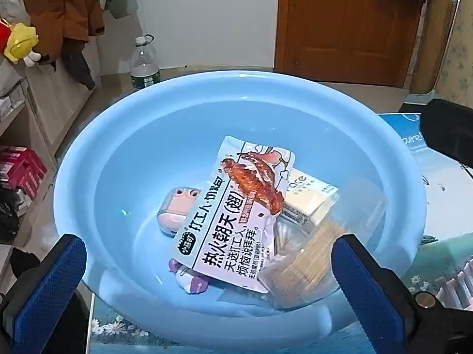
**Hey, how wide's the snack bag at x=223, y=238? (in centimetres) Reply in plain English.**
6.6 centimetres wide.

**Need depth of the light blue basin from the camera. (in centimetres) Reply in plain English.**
About 27.8 centimetres.

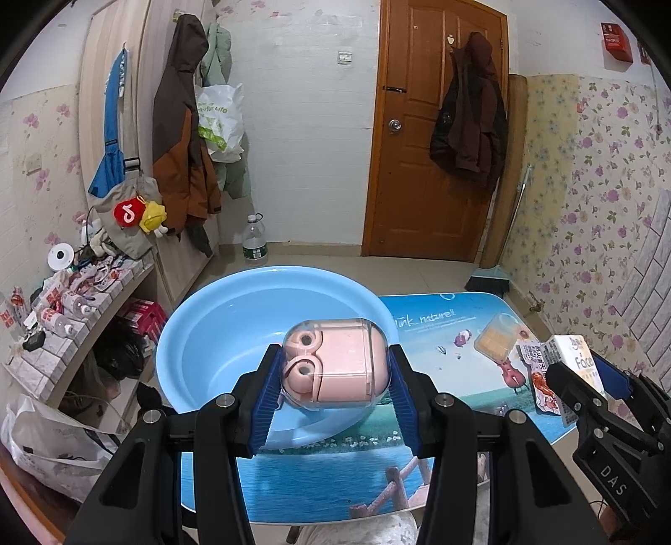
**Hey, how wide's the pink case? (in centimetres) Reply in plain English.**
4.2 centimetres wide.

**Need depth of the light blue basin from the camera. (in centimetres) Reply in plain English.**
About 31.3 centimetres.

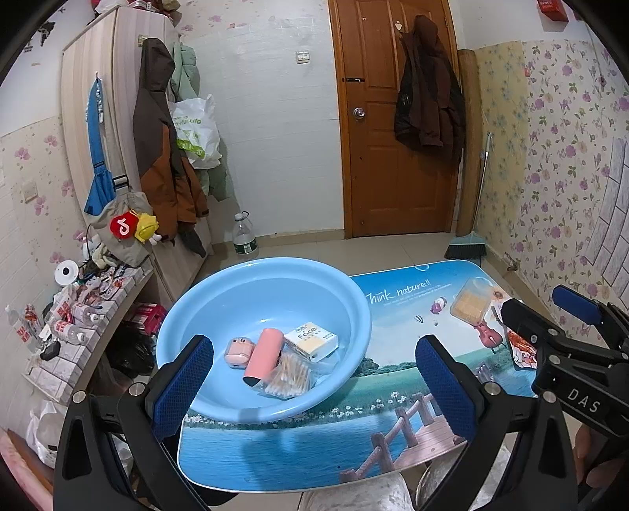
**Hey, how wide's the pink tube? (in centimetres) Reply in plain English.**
3.5 centimetres wide.

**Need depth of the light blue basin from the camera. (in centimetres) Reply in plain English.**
About 37.3 centimetres.

